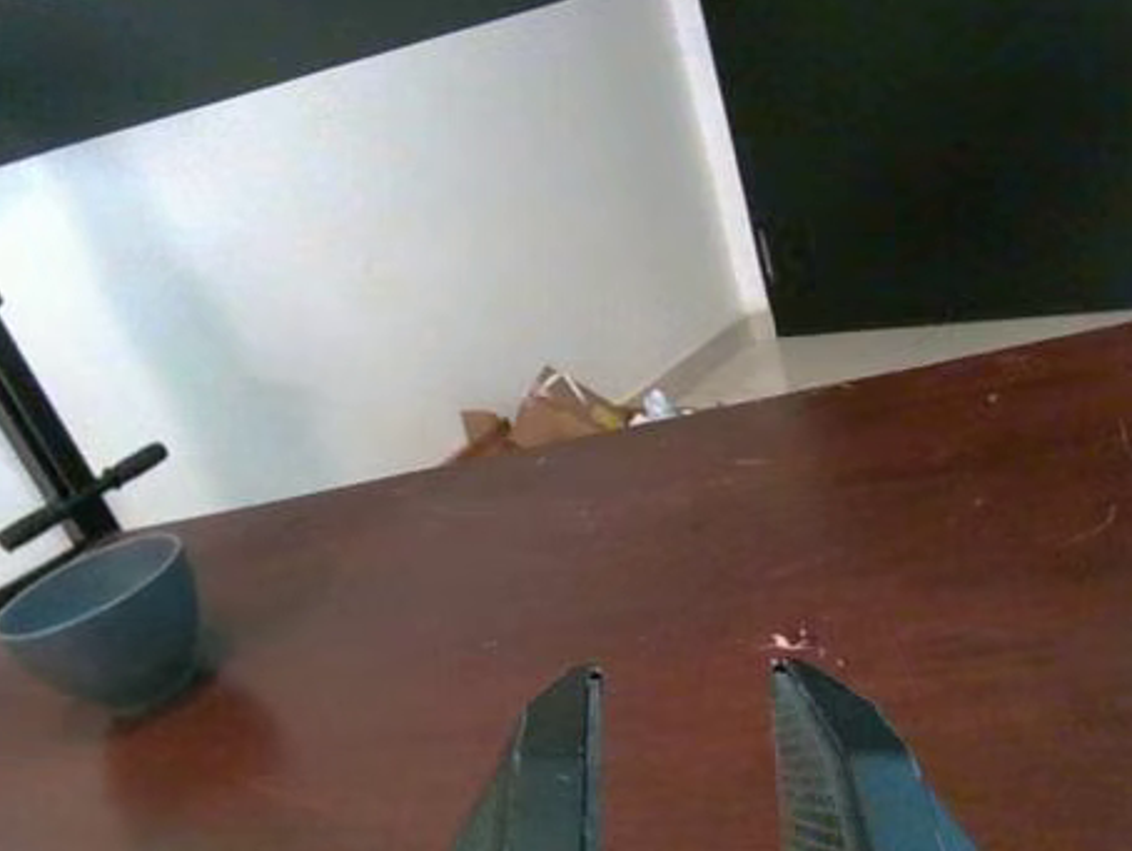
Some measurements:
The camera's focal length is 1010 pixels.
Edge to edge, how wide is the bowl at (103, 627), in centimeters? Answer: It measures about 8.3 cm.
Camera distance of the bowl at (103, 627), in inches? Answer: Its depth is about 18.3 in.
